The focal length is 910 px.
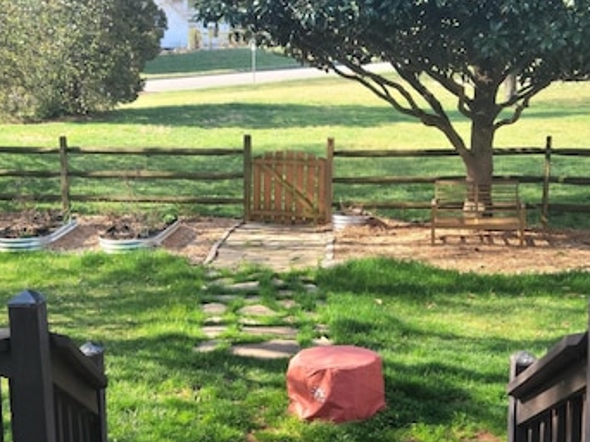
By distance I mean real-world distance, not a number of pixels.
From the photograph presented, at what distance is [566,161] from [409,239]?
8.25 meters

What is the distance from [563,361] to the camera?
8.99 ft

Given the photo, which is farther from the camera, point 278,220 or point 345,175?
point 345,175

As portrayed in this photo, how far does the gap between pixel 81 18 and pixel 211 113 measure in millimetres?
16701

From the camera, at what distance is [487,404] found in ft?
20.7

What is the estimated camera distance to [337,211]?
1386 centimetres

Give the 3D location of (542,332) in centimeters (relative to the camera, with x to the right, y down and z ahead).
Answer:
(216, 98, 807)

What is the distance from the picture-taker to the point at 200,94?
126 feet

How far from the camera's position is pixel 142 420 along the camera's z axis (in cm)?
600

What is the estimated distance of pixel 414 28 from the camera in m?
10.8

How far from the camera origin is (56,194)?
14923 millimetres

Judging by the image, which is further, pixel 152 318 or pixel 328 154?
pixel 328 154

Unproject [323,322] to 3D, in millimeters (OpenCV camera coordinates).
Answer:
(253, 909, 8180)

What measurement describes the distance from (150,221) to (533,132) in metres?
14.3

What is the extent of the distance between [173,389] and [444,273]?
4.30 metres

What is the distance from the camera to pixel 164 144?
22217 millimetres

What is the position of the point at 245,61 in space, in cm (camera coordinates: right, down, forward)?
(-322, -1037, 5924)

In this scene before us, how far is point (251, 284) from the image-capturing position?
31.8 feet

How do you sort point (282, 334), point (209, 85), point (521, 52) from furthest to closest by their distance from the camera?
point (209, 85) → point (521, 52) → point (282, 334)

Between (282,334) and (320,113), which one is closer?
(282,334)

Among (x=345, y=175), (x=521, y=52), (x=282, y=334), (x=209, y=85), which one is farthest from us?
(x=209, y=85)

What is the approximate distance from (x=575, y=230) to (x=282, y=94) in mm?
25664

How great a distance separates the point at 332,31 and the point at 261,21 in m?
0.88
